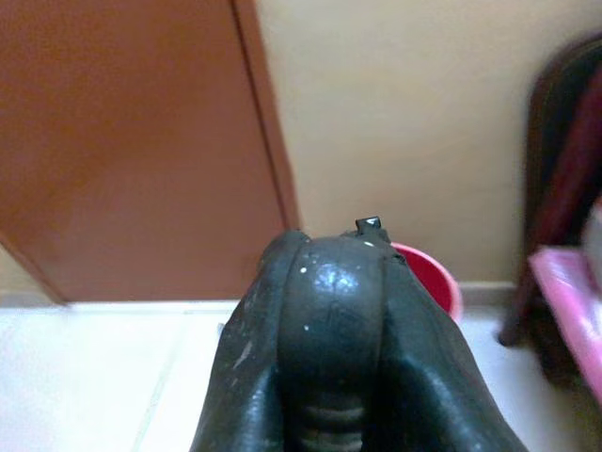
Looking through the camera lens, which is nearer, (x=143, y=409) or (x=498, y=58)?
(x=498, y=58)

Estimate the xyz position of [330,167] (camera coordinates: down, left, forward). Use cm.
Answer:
(-10.5, -5.7, 77.0)

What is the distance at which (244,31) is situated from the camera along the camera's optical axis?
617 mm

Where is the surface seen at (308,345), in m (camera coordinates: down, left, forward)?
(0.019, -0.001, 0.056)

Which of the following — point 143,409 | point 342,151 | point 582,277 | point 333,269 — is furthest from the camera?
point 143,409

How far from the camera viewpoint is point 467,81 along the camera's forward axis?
62.1 centimetres

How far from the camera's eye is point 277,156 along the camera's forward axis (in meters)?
0.771

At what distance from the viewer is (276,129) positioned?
730 mm

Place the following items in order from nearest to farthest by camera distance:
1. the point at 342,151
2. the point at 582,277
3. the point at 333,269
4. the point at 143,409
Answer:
the point at 333,269, the point at 582,277, the point at 342,151, the point at 143,409

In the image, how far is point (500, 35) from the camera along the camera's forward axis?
572mm

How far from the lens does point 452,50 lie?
1.947 feet

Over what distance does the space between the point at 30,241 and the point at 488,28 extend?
1.152m

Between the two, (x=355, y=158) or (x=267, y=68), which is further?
(x=355, y=158)

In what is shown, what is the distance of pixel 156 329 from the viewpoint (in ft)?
3.559

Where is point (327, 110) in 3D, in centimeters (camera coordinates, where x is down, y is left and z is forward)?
(-19.6, -4.6, 68.9)

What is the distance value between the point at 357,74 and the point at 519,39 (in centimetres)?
24.3

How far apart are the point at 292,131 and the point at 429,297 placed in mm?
683

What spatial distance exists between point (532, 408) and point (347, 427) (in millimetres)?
929

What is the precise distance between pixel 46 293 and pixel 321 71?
1078 millimetres

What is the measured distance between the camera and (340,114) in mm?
691

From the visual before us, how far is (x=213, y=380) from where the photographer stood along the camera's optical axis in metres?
0.061

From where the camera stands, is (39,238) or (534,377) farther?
(39,238)

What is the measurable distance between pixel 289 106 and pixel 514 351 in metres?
0.724
